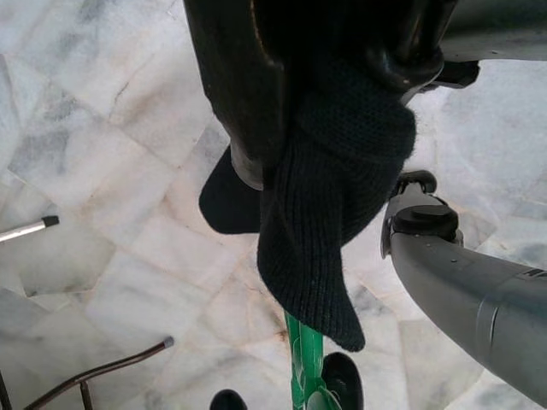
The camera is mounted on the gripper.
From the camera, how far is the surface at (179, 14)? Depth: 27.2 inches.
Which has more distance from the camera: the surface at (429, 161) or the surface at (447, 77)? The surface at (429, 161).
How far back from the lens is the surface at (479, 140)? Depth: 28.1 inches.
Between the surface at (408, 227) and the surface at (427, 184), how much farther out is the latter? Depth difference is 12.6 inches.
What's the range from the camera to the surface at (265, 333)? I'd say 36.2 inches.
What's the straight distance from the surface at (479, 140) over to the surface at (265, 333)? Around 27.3 inches, point to point.
